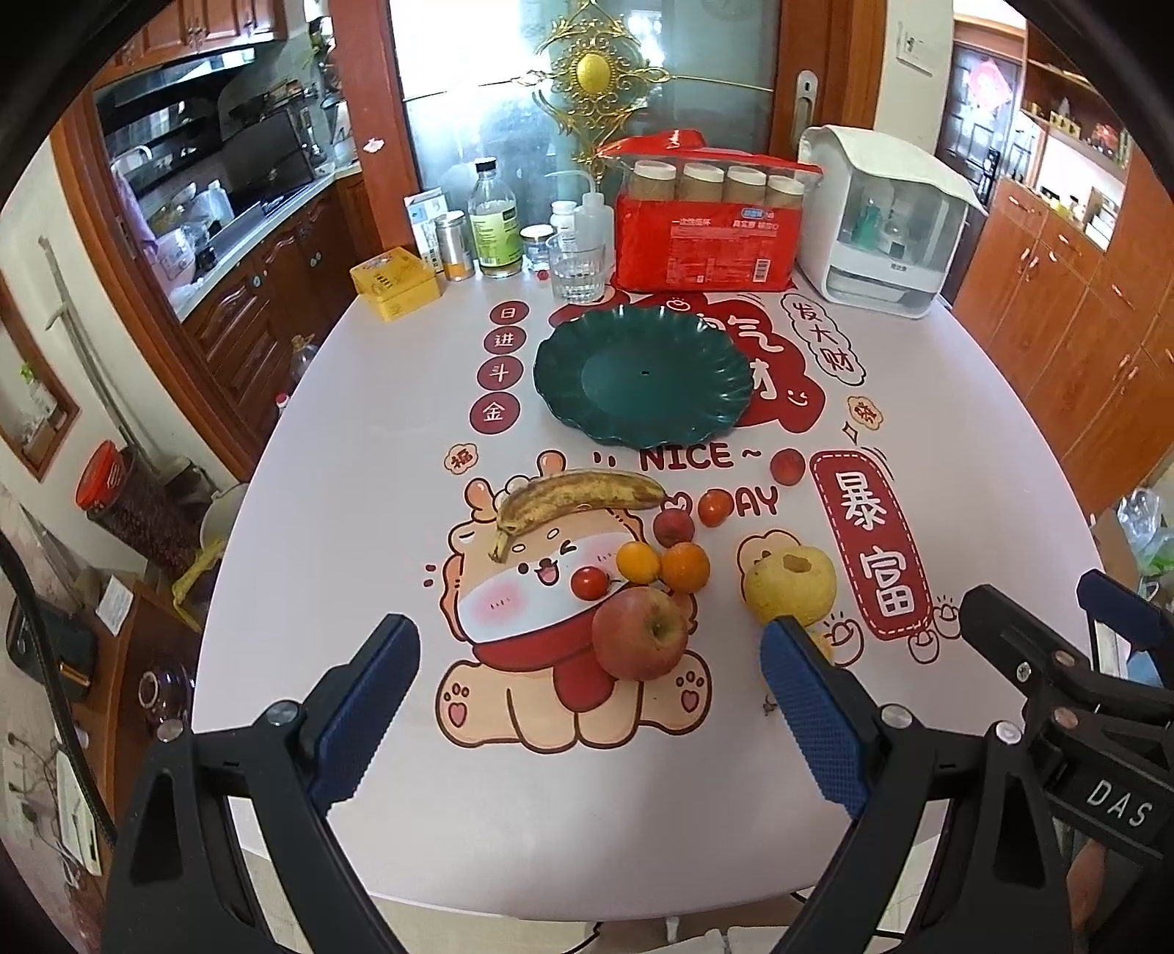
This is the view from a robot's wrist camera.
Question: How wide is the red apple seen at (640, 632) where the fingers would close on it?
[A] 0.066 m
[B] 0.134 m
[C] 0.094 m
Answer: A

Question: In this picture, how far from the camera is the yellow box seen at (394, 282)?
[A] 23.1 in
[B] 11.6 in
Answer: A

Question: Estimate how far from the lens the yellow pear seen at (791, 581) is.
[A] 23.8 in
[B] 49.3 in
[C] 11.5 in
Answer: C

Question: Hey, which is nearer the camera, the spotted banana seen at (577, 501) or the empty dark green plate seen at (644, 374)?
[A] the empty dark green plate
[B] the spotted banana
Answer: B

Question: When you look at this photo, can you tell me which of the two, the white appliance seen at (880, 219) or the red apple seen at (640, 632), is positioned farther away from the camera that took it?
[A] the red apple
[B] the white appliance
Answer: B

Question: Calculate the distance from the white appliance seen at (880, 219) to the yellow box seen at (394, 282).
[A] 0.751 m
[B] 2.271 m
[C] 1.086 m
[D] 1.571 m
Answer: A

